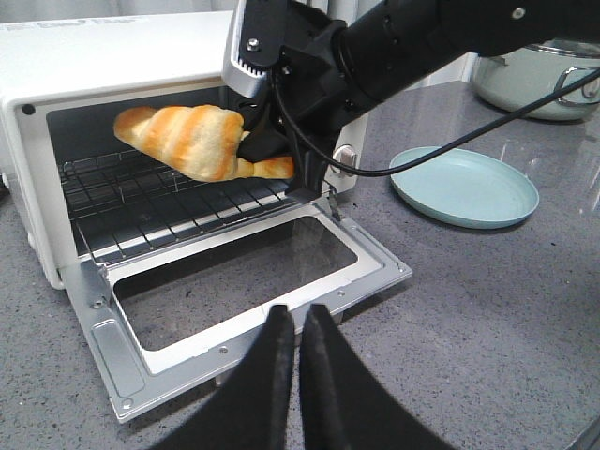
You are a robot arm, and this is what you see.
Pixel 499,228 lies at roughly 59cm from the camera.
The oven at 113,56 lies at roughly 39cm from the camera.
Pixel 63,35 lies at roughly 43cm from the camera.
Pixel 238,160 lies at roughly 40cm from the camera.
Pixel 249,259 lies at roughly 50cm from the camera.
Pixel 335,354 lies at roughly 9cm from the camera.
